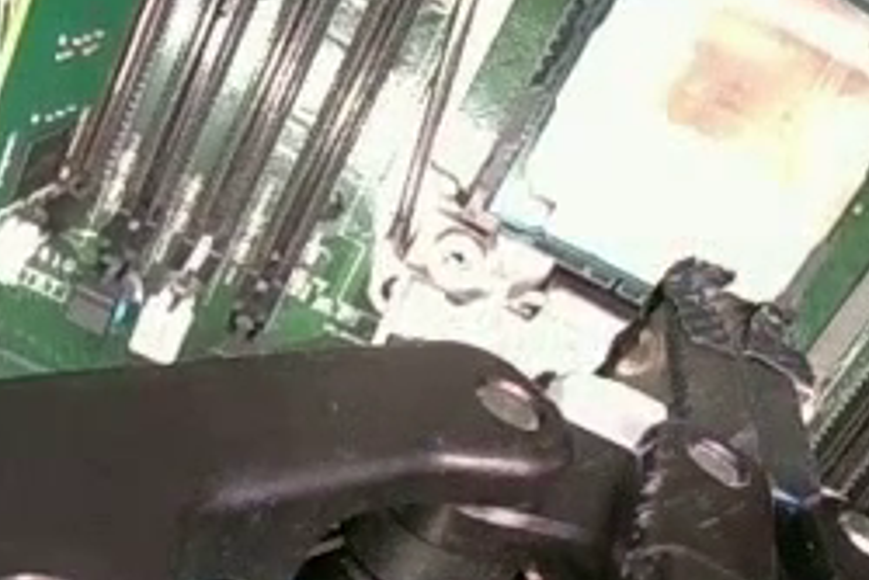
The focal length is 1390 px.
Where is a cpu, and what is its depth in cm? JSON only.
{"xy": [717, 130], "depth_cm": 19.1}
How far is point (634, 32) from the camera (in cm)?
18.4
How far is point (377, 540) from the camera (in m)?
0.11
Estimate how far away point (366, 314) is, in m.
0.22
